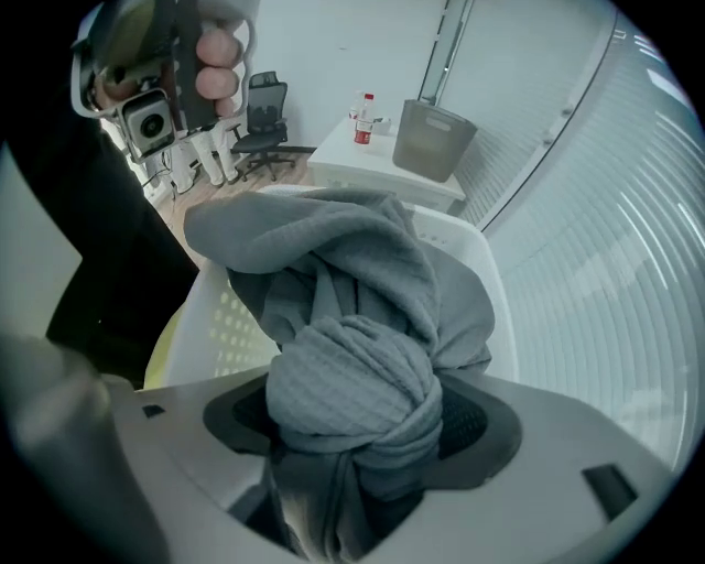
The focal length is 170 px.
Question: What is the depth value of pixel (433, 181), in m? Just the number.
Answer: 0.53

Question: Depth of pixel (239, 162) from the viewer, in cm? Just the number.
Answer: 171

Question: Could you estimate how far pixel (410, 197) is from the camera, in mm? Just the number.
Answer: 589

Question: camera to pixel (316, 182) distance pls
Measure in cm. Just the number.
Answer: 58

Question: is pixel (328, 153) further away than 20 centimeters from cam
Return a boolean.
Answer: True

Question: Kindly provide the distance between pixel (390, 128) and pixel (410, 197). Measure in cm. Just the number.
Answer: 56

